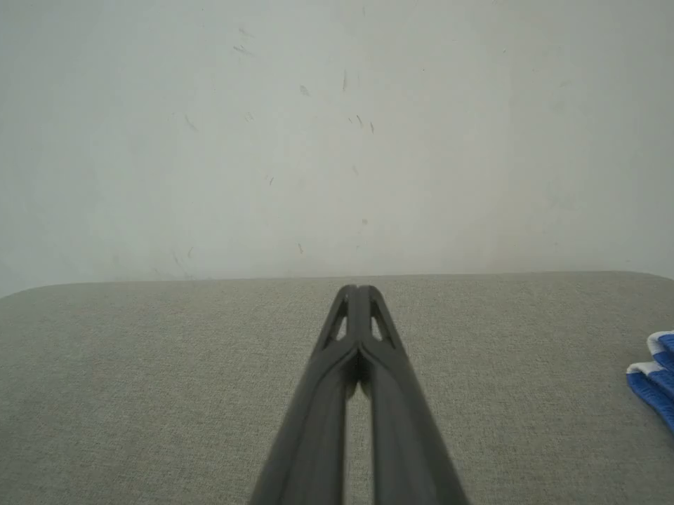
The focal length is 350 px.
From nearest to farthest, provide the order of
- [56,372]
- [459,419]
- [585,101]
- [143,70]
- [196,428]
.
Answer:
[459,419], [196,428], [56,372], [585,101], [143,70]

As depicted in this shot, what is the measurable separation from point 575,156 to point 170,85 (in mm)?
628

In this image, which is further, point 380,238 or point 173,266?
point 173,266

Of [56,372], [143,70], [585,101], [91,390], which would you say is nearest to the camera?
[91,390]

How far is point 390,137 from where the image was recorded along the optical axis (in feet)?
1.718

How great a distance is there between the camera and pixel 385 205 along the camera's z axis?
57.3 cm

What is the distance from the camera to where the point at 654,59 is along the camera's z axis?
1.340 ft

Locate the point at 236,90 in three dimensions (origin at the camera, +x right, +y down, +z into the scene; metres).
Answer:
(-0.154, -0.249, 0.540)

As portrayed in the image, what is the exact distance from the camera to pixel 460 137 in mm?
503

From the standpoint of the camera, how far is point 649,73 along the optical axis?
1.368 feet

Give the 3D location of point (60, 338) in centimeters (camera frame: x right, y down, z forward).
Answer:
(-32.3, 10.1, 41.7)

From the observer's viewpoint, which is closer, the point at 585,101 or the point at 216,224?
the point at 585,101

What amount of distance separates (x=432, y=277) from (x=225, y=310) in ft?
0.876

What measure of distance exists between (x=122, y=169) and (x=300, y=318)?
18.92 inches

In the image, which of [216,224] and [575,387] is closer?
[575,387]

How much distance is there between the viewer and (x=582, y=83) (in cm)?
44.0

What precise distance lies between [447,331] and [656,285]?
29.3 centimetres

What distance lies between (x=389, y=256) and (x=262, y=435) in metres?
0.405

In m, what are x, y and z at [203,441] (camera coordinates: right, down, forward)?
(-0.097, 0.138, 0.258)

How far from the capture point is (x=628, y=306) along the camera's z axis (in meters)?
0.353

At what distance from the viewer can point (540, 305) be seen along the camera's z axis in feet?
1.207

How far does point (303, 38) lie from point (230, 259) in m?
0.403

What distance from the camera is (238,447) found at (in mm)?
249
